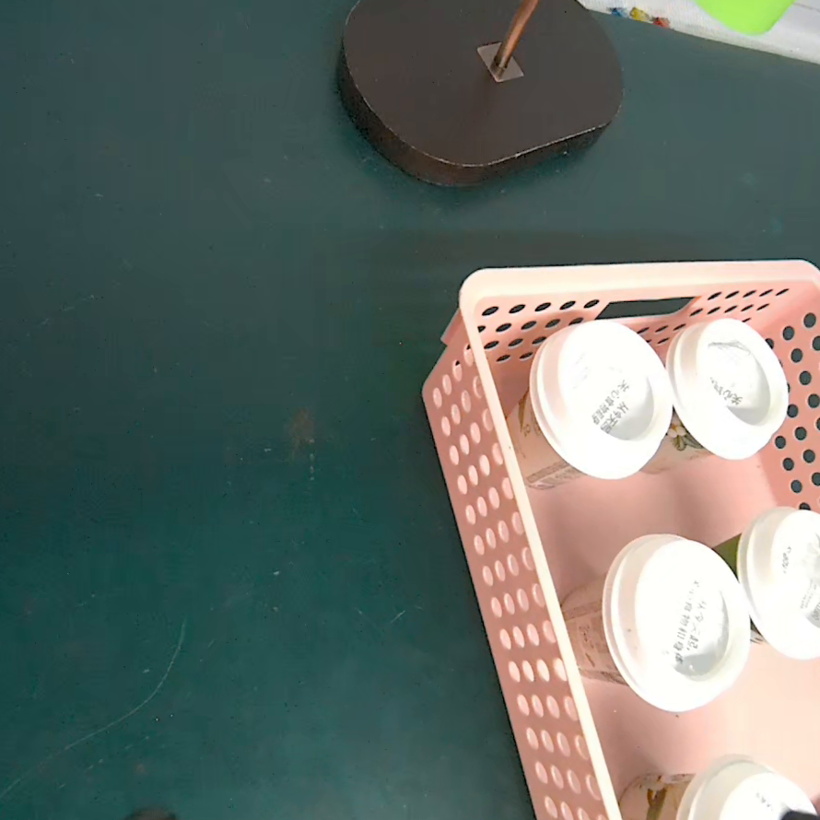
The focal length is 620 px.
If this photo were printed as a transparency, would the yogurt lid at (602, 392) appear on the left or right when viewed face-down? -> left
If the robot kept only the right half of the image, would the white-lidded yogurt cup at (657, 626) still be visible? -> yes
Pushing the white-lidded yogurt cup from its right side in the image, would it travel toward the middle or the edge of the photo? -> the middle
